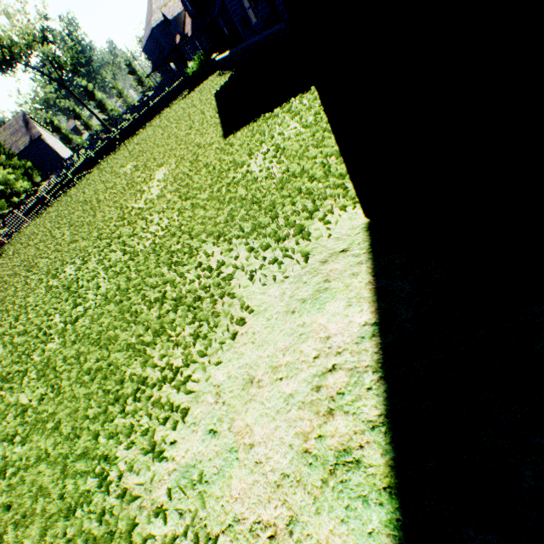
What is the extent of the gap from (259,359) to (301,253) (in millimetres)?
1251

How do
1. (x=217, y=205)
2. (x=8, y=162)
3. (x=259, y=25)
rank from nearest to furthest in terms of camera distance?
(x=217, y=205) < (x=259, y=25) < (x=8, y=162)

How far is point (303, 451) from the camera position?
1895 mm

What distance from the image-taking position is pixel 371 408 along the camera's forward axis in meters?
1.85

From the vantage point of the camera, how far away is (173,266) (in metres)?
4.62

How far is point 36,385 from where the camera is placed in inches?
172

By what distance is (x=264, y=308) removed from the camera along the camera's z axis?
9.62 feet

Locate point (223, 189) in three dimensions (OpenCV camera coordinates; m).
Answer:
(-1.00, -1.72, 5.64)

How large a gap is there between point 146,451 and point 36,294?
7970 millimetres

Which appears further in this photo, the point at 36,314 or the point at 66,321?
the point at 36,314

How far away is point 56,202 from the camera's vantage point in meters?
21.1

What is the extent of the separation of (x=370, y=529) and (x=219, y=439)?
1246mm

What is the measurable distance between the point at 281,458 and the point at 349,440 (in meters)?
0.51

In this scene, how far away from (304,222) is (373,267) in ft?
3.76

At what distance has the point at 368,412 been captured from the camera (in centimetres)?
184

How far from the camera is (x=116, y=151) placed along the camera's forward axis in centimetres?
2222

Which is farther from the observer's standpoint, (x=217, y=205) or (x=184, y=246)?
(x=217, y=205)

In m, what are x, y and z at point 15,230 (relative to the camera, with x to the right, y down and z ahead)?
(-20.52, -3.30, 21.78)

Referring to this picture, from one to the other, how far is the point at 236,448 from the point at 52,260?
34.2 feet

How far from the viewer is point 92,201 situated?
12.7 meters

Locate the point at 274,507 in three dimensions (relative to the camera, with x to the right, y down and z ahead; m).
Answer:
(0.01, 1.54, 1.78)

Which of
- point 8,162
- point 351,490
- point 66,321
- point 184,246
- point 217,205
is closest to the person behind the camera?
point 351,490

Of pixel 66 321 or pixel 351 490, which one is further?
pixel 66 321
